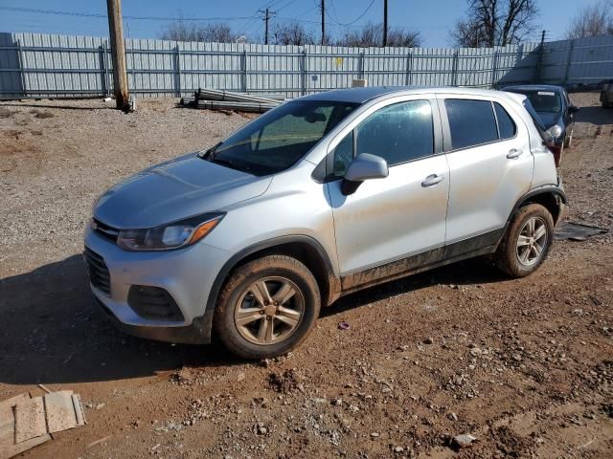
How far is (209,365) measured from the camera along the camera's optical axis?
362 cm

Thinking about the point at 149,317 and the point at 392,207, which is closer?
the point at 149,317

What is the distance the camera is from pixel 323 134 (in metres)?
3.93

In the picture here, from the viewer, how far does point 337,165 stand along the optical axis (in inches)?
149

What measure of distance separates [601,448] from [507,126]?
2.91 meters

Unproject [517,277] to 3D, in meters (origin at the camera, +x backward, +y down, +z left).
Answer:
(-5.10, 0.47, -2.05)

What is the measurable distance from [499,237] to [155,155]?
9.49m

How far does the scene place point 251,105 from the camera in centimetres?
1931

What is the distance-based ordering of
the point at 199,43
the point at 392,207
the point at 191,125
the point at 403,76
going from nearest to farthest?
the point at 392,207 < the point at 191,125 < the point at 199,43 < the point at 403,76

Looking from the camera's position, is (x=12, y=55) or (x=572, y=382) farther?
(x=12, y=55)

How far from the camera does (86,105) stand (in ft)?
57.8

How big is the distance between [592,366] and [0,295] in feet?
15.7

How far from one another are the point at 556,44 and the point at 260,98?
874 inches

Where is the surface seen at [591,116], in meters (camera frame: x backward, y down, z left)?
(-20.56, -4.44, -11.14)

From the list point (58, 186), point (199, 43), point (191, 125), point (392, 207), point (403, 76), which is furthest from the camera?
point (403, 76)

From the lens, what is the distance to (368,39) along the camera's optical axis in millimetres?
55406

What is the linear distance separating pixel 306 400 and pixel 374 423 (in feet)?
1.47

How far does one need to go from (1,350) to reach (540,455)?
3586 millimetres

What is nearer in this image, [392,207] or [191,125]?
[392,207]

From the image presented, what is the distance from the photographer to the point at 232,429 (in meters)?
2.95

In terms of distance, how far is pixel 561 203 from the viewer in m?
5.25

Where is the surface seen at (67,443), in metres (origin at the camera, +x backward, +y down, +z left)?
(-2.88, 1.17, 1.31)

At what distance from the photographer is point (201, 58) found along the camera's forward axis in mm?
21750
